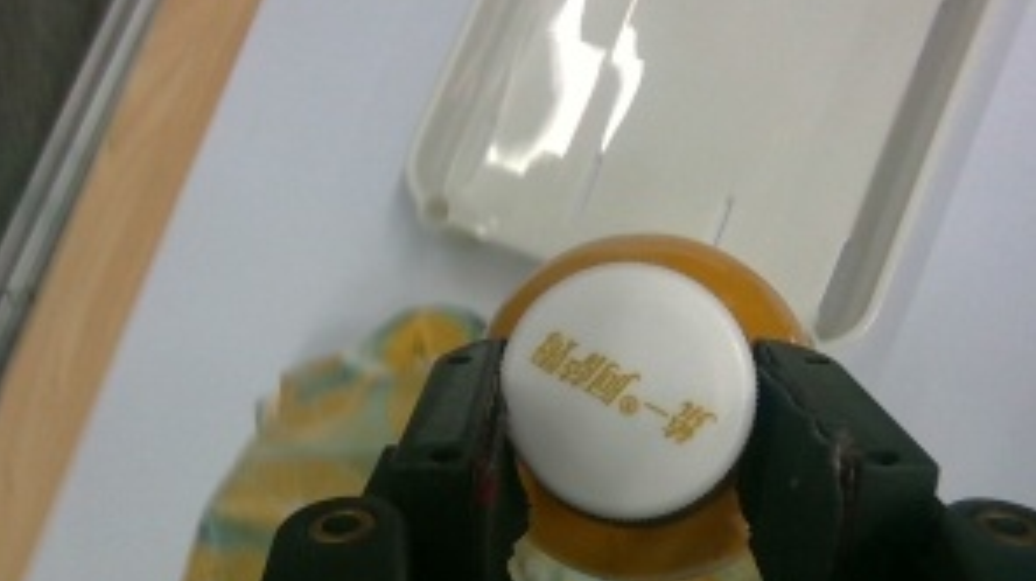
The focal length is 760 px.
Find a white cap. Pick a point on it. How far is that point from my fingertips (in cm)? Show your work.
Where the fingertips would meet: at (625, 428), depth ~ 11.4 cm
White cap: at (628, 369), depth ~ 9.5 cm
Ahead = object depth - fingertip depth = 9.5 - 11.4 = -1.9 cm
Right of the fingertips ~ -0.1 cm
Down from the fingertips ~ -0.9 cm
Straight-line distance = sqrt(ahead**2 + right**2 + down**2) = sqrt((-1.9)**2 + (-0.1)**2 + (-0.9)**2) = 2.1 cm
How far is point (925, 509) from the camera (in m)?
0.07
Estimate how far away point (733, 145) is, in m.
0.34
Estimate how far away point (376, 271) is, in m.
0.37
